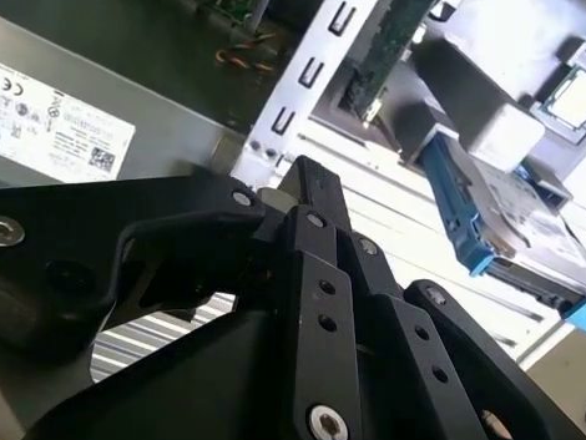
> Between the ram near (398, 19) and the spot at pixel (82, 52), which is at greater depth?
The ram near (398, 19).
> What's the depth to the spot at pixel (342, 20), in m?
0.17 m.
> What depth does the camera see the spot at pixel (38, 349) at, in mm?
67 mm.
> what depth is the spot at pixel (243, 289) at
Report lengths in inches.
4 in.
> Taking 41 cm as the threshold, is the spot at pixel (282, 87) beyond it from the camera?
No.
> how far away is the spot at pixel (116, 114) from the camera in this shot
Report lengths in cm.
21 cm.
